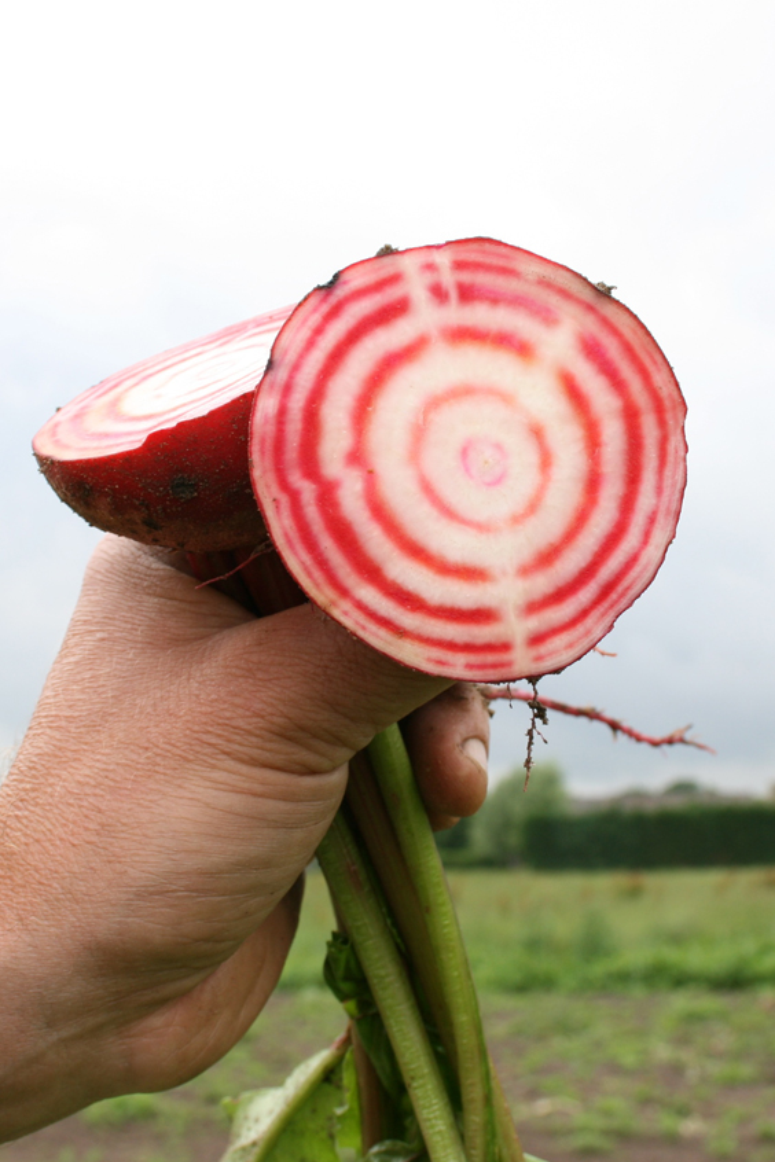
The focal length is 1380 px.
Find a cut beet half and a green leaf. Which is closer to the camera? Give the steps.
Cut beet half: pixel (469, 456), depth ≈ 23.9 cm
Green leaf: pixel (363, 1014), depth ≈ 33.4 cm
Compare the depths: 23.9 < 33.4
Closer to the camera: cut beet half
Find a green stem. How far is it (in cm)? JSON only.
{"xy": [399, 894], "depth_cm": 31.9}
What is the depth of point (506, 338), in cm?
24.1
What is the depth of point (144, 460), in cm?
26.6
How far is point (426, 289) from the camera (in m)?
0.24
